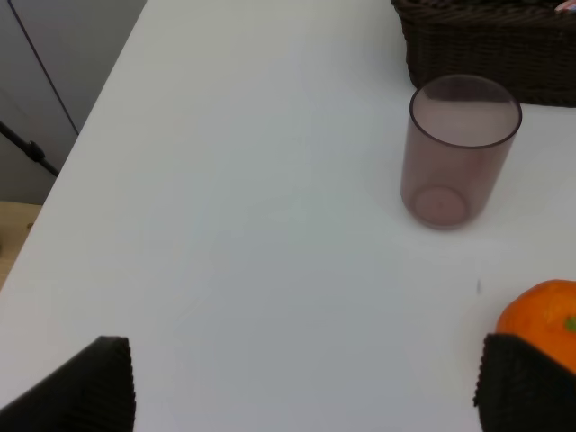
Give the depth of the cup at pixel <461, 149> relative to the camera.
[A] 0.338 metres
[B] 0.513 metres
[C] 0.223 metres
A
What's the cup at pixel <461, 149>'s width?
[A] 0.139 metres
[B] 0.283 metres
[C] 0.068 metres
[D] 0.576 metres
C
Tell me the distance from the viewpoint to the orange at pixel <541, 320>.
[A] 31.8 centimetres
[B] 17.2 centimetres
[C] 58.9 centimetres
A
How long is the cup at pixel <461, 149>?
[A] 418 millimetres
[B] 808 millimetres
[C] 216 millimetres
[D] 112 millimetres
D
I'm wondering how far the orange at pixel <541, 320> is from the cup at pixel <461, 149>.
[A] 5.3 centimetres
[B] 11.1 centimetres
B
